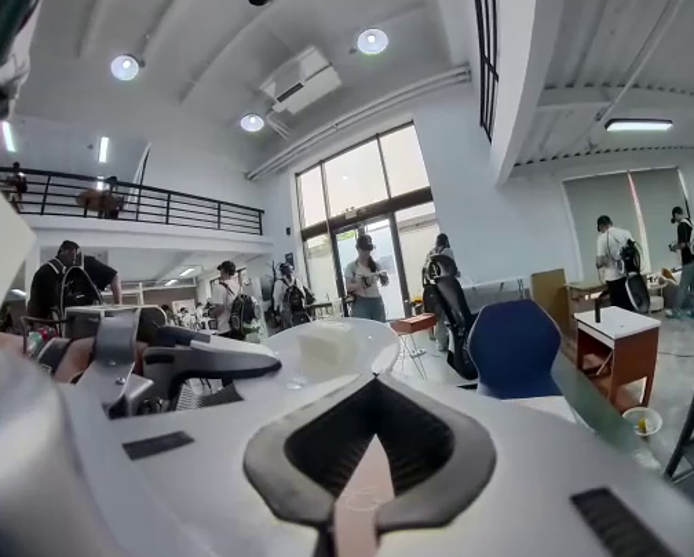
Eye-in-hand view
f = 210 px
**How far away does the blue chair located at (517,343) sit from the point where this was shot in cm?**
76 cm

**the camera and the point at (500,222) more than 200 cm apart? Answer yes or no.**
Yes

**Depth reading at the point at (481,110) in cm?**
246 cm

**the depth at the point at (514,246) in cm?**
272 cm

**the point at (354,109) further from lens than the point at (551,119)
Answer yes or no.**
Yes

**Is the point at (380,133) less than 600 cm away from where the picture was taken? Answer yes or no.**
Yes

